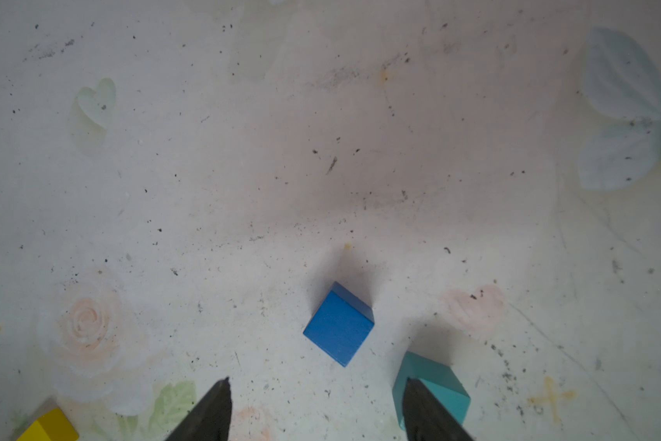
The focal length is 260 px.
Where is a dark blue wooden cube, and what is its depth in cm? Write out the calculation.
Pixel: (339, 328)
Edges: (318, 308), (363, 341)
Size in the image = √((363 - 318)² + (341 - 308)²) = 56 px
True size ≈ 3.0 cm
Distance = focal length · true size / size in the image = 260 · 3.0 / 56 = 13.9 cm
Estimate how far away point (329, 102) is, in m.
0.17
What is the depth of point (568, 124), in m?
0.15
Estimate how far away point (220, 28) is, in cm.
17.8
